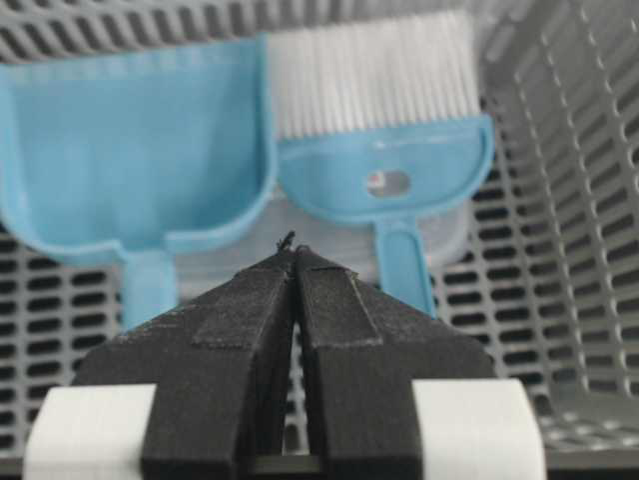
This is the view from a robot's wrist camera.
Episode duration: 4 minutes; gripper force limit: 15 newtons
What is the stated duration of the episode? 4 minutes
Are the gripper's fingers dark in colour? Yes, they are black.
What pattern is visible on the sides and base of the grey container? Rows of elongated slots
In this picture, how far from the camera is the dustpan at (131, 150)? about 37.1 centimetres
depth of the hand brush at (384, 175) about 36.2 centimetres
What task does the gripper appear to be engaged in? The gripper appears to be positioned to pick up or place cleaning tools in a basket.
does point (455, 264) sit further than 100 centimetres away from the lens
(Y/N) N
